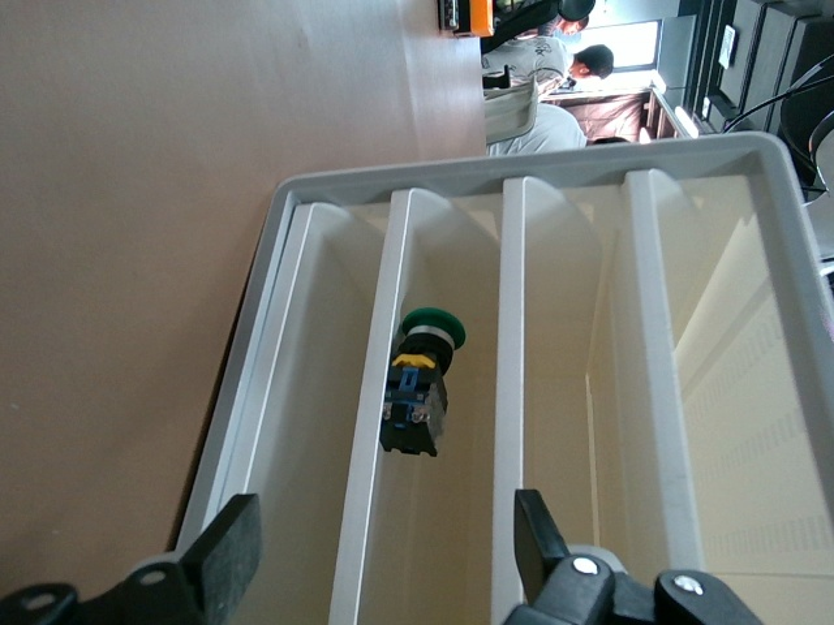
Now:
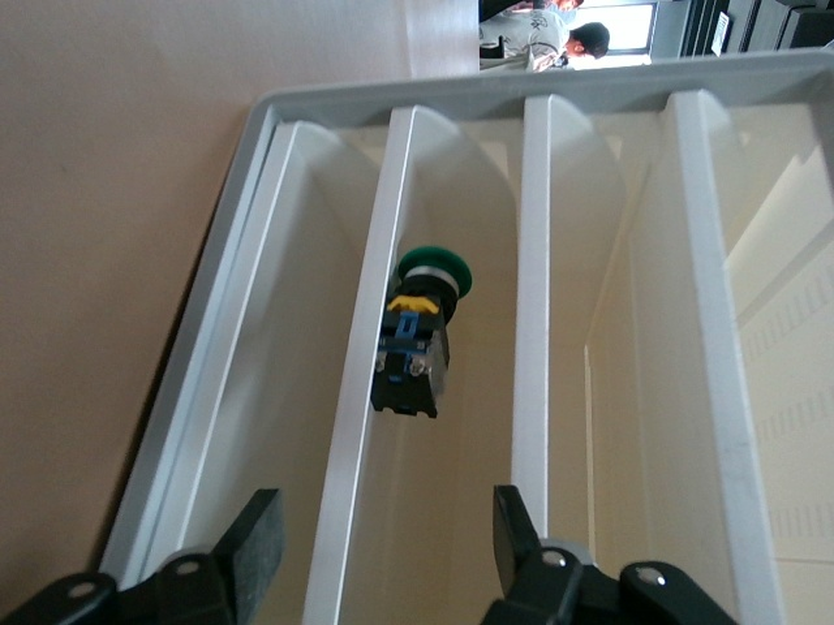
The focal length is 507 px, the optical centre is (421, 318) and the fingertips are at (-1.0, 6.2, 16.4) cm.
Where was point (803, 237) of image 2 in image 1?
[751, 288]
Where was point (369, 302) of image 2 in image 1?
[376, 361]
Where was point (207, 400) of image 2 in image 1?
[248, 438]
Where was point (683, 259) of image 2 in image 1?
[638, 317]
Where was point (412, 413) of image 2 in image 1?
[416, 453]
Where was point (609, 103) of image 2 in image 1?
[576, 179]
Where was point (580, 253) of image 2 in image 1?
[567, 298]
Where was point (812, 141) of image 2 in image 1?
[751, 207]
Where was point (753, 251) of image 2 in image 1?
[718, 296]
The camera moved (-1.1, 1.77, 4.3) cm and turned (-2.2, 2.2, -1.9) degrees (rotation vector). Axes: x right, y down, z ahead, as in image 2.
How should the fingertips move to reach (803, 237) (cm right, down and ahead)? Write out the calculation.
Match in image 1: (751, 288)
Lens distortion: small
Without the rotation = (751, 288) rotated by (2.2, -2.2, 1.9) degrees = (726, 280)
Disparity in x = 726 - 803 = -77 px
Pixels from centre = 726 - 421 = 305 px
Depth = (focal length * move right - pixels from centre * move ahead) / disparity = (507 * (-1.1) - 305 * 4.3) / (-77) = (-557.7 - 1311.5) / (-77) = -1869.2 / (-77) = 24.3 cm
Right of the camera ~ 18.6 cm
Down from the camera ~ -3.9 cm
From the fingertips = (right, down, depth) - fingertips = (18.6, -3.9, 24.3) - (-1.0, 6.2, 16.4) = (19.6, -10.1, 7.9) cm
Would the fingertips close on that exact spot? no
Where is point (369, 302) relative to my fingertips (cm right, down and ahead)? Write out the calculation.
Match in image 1: (376, 361)
Lens distortion: small
Without the rotation = (376, 361) rotated by (2.2, -2.2, 1.9) degrees = (355, 340)
Disparity in y = 340 - 302 = 38 px
Pixels from centre = 340 - 318 = 22 px
Depth = (focal length * move down - pixels from centre * move ahead) / disparity = (507 * 1.77 - 22 * 4.3) / 38 = (897.39 - 94.6) / 38 = 802.79 / 38 = 21.1 cm
Right of the camera = (x - centre x) * depth / focal length = (369 - 421) * 21.1 / 507 = -2.2 cm
Down from the camera = (y - centre y) * depth / focal length = (302 - 318) * 21.1 / 507 = -0.7 cm
From the fingertips = (right, down, depth) - fingertips = (-2.2, -0.7, 21.1) - (-1.0, 6.2, 16.4) = (-1.2, -6.9, 4.7) cm
Would the fingertips close on that exact spot? no
